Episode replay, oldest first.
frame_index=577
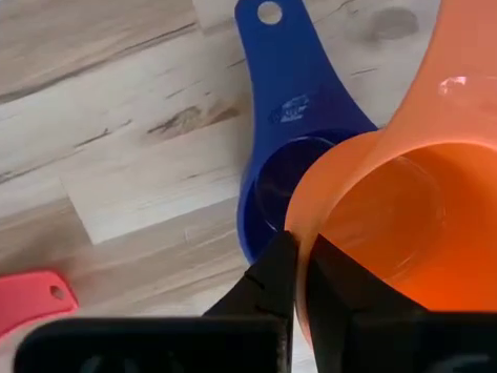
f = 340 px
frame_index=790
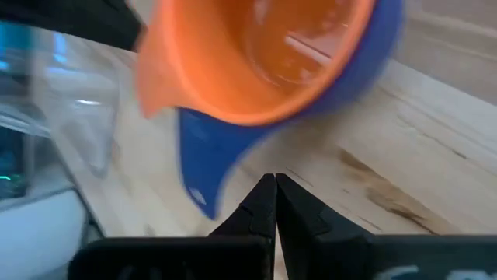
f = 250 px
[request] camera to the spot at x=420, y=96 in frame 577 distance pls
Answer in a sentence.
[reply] The camera is separated from the spot at x=420, y=96 in frame 577 by 3.4 in.
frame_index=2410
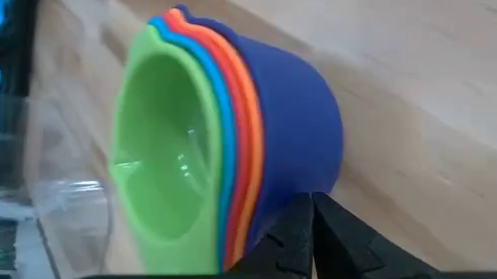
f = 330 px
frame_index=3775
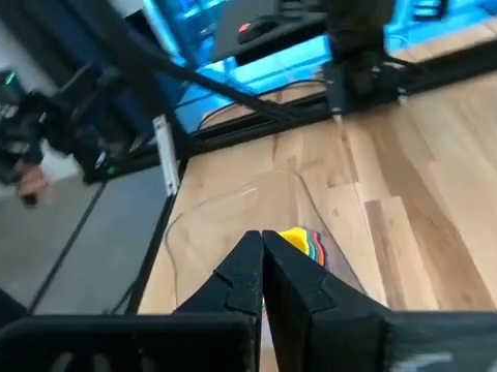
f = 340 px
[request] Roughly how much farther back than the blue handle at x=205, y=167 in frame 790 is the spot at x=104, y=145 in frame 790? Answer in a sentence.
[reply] The camera's distance to the spot at x=104, y=145 in frame 790 is greater than its distance to the blue handle at x=205, y=167 in frame 790 by 6.9 in.
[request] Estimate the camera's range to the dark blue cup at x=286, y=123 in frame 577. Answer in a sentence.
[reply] The z-distance from the camera to the dark blue cup at x=286, y=123 in frame 577 is 6.0 in.
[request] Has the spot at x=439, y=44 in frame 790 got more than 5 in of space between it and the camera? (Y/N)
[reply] N
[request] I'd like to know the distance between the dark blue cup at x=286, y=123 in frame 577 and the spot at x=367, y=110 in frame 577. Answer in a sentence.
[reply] The distance from the dark blue cup at x=286, y=123 in frame 577 to the spot at x=367, y=110 in frame 577 is 3.0 in.
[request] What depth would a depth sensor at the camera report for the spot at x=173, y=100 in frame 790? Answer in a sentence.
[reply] The spot at x=173, y=100 in frame 790 appears at a camera distance of 4.3 in.
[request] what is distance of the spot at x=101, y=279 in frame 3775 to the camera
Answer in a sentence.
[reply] Relative to the camera, the spot at x=101, y=279 in frame 3775 sits at a depth of 73.4 in.
